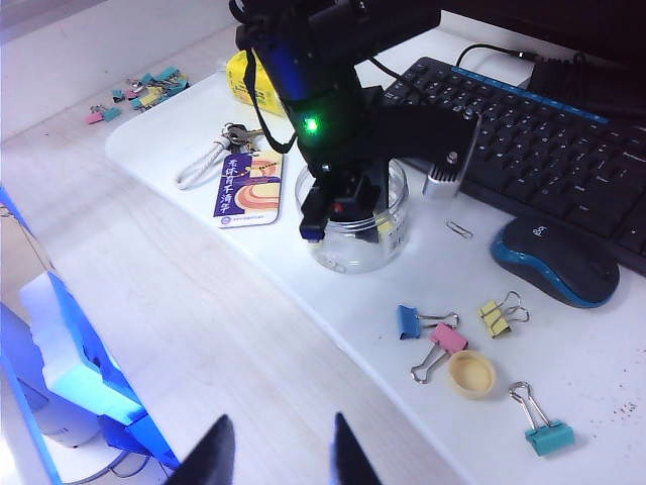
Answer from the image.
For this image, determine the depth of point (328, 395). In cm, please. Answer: 40.5 centimetres
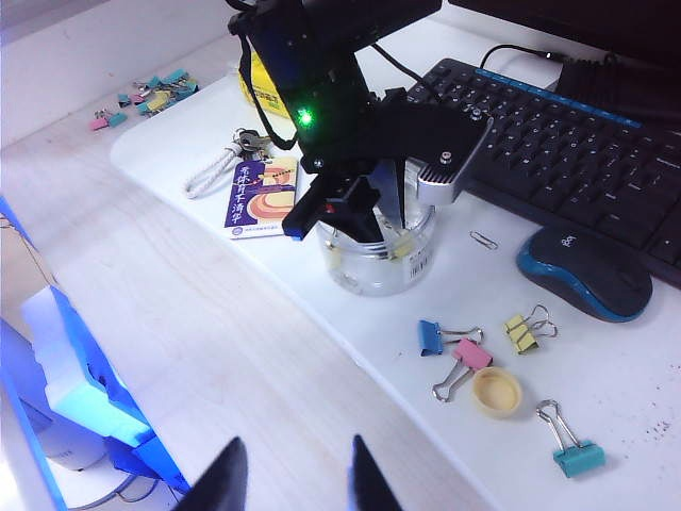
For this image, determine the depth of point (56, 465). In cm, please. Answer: 114.4 centimetres
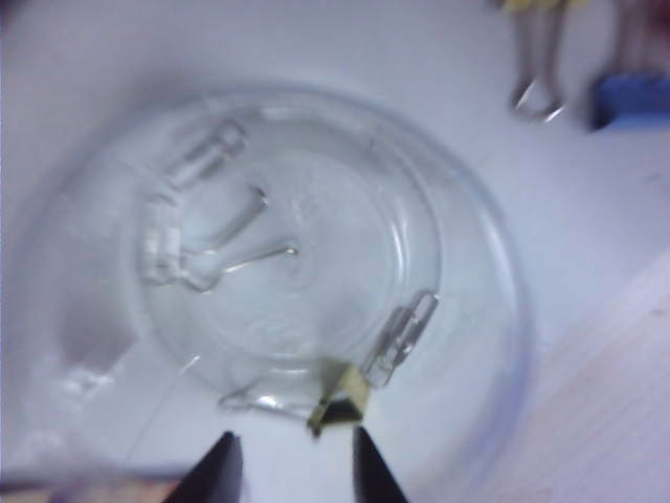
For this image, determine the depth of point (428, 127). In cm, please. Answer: 14.5 centimetres
